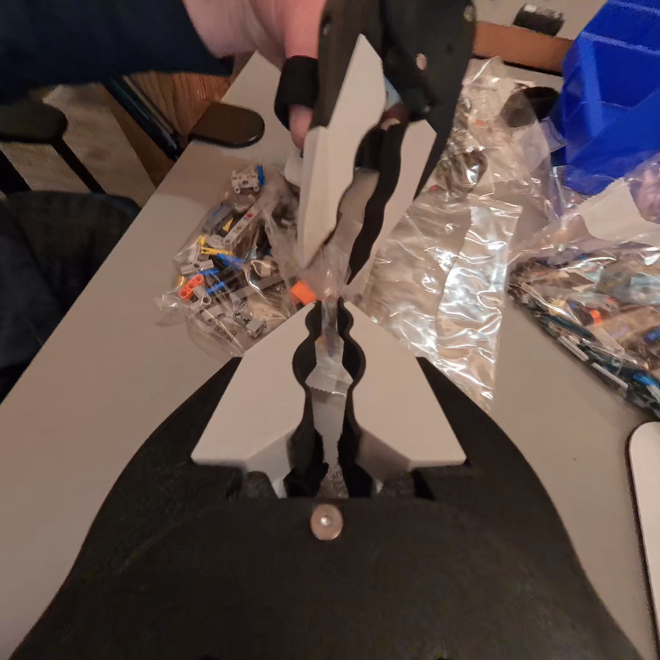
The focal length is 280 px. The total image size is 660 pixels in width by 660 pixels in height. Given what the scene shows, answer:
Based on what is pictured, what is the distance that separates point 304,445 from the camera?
0.238ft

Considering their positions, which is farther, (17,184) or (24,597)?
(17,184)

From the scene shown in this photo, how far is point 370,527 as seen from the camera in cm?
4.9

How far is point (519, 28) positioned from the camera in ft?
1.159

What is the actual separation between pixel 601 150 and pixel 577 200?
0.041 metres

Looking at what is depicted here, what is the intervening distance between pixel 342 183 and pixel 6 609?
274 millimetres

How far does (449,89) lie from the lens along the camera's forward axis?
0.506 feet

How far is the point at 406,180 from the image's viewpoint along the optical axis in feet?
0.540

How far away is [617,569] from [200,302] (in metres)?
0.315

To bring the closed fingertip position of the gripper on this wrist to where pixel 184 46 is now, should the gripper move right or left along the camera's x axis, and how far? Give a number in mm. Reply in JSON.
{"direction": "left", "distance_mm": 103}

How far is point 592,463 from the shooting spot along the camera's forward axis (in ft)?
0.603

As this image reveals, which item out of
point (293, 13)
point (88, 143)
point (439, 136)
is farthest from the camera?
point (88, 143)

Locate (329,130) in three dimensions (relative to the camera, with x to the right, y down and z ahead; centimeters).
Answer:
(0.0, -9.0, 12.5)

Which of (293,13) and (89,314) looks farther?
(89,314)

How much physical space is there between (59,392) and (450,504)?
0.786 feet

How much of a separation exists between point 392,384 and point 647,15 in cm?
51.2

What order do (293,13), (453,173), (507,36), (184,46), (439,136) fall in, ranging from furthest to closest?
(507,36) → (453,173) → (184,46) → (439,136) → (293,13)

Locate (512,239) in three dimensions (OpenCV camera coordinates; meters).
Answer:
(0.160, -0.080, 0.244)

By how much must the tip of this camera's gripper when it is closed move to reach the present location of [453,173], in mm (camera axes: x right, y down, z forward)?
(114, -130, 103)

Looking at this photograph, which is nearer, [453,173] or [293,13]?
[293,13]

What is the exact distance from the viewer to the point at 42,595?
0.143 m

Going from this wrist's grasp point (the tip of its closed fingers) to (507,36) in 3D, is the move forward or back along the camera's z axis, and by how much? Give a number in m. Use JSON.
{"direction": "forward", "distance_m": 0.210}

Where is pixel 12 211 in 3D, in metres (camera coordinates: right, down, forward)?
(-0.373, -0.139, 0.326)

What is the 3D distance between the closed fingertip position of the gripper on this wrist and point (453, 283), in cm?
13.0

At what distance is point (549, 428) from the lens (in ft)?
0.628

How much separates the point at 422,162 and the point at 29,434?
0.965 ft

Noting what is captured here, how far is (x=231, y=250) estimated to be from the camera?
233mm
